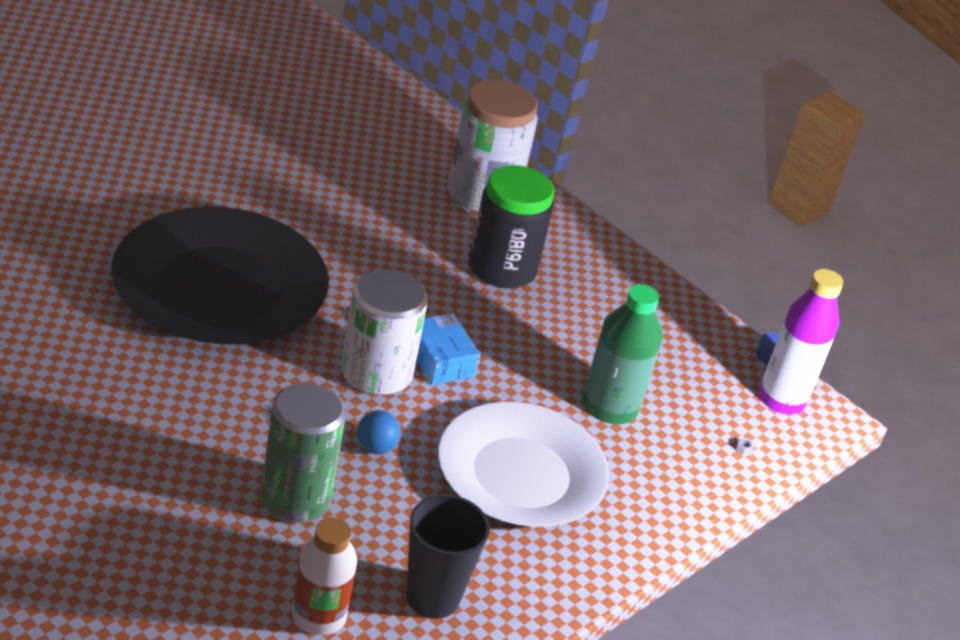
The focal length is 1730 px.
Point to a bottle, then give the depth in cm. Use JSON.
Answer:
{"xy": [624, 358], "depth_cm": 171.2}

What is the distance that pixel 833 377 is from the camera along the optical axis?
3334 millimetres

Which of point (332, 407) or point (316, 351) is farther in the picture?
point (316, 351)

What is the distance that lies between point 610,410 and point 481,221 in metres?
0.263

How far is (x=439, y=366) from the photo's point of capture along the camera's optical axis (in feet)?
5.747

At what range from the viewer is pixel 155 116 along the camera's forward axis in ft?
6.697

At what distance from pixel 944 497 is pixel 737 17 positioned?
1.652 m

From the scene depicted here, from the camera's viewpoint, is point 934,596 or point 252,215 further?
point 934,596

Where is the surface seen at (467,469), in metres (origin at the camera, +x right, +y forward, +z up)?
(-0.012, 1.672, -0.145)

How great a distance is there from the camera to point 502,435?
172.0 centimetres

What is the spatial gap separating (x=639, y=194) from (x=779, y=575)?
1.061m

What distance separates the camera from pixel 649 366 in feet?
5.671

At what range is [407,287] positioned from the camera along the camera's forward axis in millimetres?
1705

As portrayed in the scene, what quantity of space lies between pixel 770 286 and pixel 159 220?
190.7cm

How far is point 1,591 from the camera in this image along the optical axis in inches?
58.11

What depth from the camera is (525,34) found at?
117.97 inches

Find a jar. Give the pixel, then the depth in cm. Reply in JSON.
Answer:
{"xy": [511, 226], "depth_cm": 184.5}

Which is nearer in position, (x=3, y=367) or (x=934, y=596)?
(x=3, y=367)

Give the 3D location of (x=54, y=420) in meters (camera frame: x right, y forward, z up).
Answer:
(-0.404, 1.639, -0.095)
